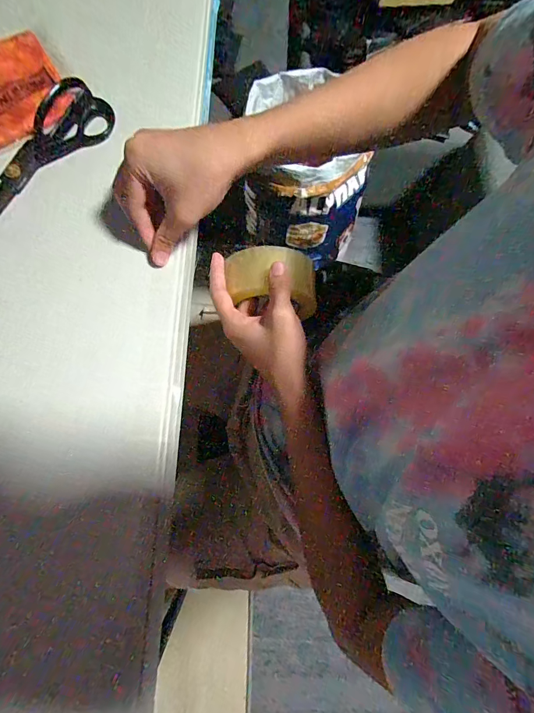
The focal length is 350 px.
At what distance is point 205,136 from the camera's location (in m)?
0.312

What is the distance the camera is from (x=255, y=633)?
2.926ft

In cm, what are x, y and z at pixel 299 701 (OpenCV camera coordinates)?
(8.1, 90.9, 85.4)

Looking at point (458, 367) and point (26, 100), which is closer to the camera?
point (458, 367)

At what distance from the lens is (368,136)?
361 mm

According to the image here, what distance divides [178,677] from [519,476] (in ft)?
3.957

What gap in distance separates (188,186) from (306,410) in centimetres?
22.8

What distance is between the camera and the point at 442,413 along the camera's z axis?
22.4cm

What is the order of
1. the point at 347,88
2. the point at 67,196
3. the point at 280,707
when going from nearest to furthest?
the point at 347,88 < the point at 67,196 < the point at 280,707

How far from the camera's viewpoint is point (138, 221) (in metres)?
0.343

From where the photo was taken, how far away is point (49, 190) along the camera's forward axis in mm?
377

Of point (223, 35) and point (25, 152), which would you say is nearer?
point (25, 152)

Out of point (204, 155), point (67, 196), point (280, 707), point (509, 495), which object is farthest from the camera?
point (280, 707)

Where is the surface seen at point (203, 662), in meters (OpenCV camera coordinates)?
(-0.197, 0.938, 0.980)

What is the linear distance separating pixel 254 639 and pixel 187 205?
3.495 ft

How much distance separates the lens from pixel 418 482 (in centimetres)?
22.8

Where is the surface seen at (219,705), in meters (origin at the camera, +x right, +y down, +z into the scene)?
(-0.142, 1.032, 0.939)

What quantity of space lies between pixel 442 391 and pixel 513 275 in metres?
0.074

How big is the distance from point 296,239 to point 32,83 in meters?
0.529

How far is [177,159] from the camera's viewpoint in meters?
0.301

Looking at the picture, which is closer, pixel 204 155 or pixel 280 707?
pixel 204 155

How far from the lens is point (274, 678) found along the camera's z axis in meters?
0.862

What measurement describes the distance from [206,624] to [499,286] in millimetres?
1277
